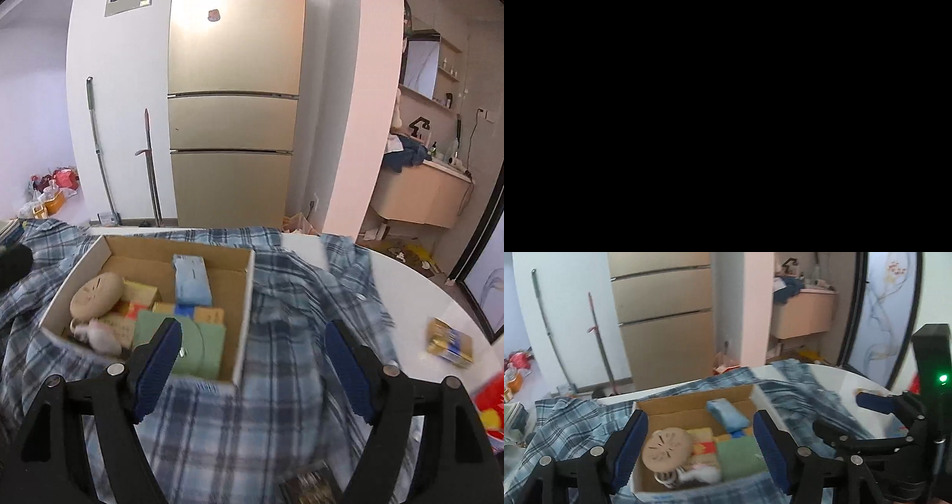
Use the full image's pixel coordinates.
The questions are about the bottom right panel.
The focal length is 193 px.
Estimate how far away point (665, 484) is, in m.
0.219
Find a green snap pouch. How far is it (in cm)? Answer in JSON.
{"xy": [740, 455], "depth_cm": 25.4}
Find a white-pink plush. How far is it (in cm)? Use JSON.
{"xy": [704, 474], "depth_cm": 20.6}
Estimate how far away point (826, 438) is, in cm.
13.8
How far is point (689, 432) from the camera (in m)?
0.300
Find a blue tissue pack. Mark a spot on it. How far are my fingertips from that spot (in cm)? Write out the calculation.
Where the fingertips would meet: pixel (700, 412), depth: about 13.1 cm
Blue tissue pack: pixel (726, 416), depth: about 31.5 cm
Ahead = object depth - fingertip depth = 31.5 - 13.1 = 18.4 cm
Right of the fingertips: about 4.3 cm
Down from the fingertips: about 5.6 cm
Distance = sqrt(ahead^2 + right^2 + down^2) = sqrt(18.4^2 + 4.3^2 + 5.6^2) = 19.7 cm
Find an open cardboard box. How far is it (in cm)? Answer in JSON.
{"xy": [695, 404], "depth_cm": 36.8}
